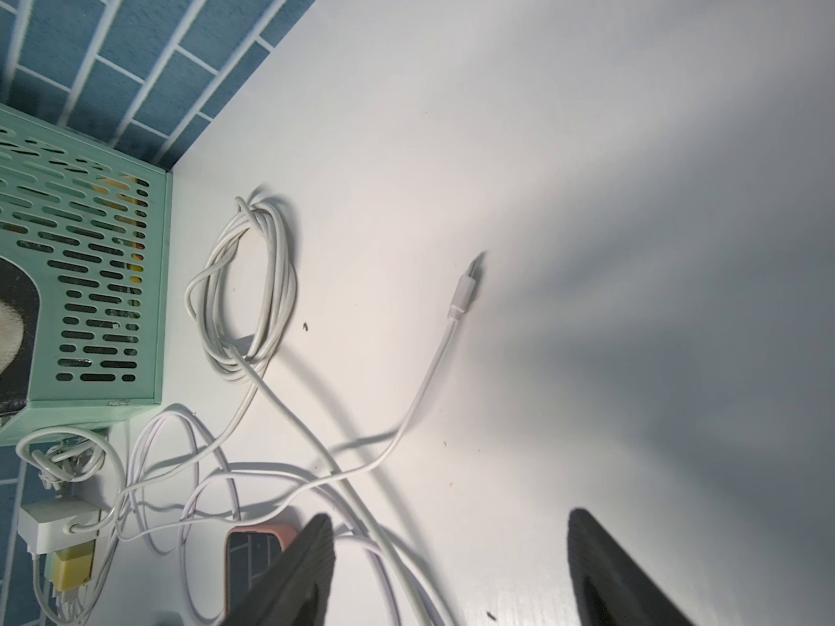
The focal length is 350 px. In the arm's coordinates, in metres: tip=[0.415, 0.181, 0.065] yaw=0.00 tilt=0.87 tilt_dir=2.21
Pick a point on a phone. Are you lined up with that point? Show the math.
Phone: at (253, 544)
Where the gripper would land if it went straight down: (520, 486)
Gap right in the picture ≈ -0.169 m
Gap up in the picture ≈ -0.050 m
Picture right, in the arm's axes = (cos(yaw), sin(yaw)) = (cos(0.00), sin(0.00)) = (1.000, 0.000)
Picture up, in the arm's axes = (-sin(yaw), cos(yaw)) = (0.000, 1.000)
Move = gap right × picture right + gap up × picture up = -0.169 × (1.000, 0.000) + (-0.050) × (0.000, 1.000) = (-0.169, -0.050) m
New position = tip + move = (0.415, 0.181) + (-0.169, -0.050) = (0.246, 0.131) m
Distance to move = √((-0.169)² + (-0.050)²) = 0.176 m
Lined up (within 0.02 m)? 0.176 ≥ 0.02, so no
